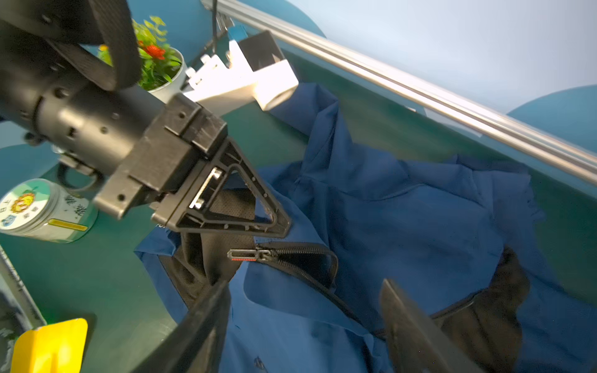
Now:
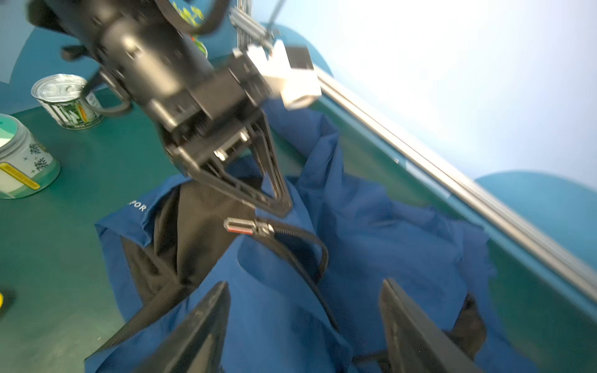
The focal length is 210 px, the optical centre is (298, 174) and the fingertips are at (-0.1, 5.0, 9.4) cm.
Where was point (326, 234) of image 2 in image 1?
[336, 217]
